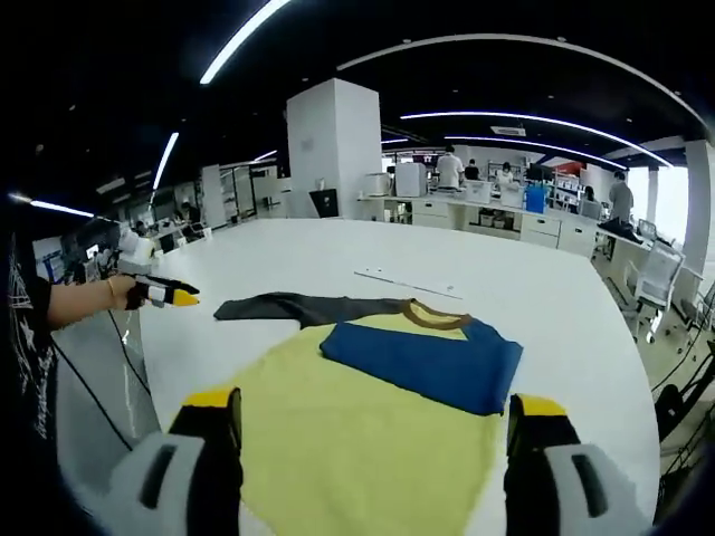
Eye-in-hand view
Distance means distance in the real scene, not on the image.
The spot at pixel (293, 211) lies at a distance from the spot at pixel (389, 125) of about 3887 mm.
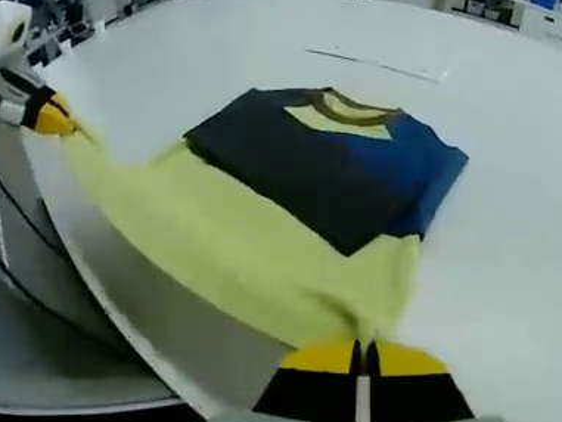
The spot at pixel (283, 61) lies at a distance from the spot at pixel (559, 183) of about 535 mm.
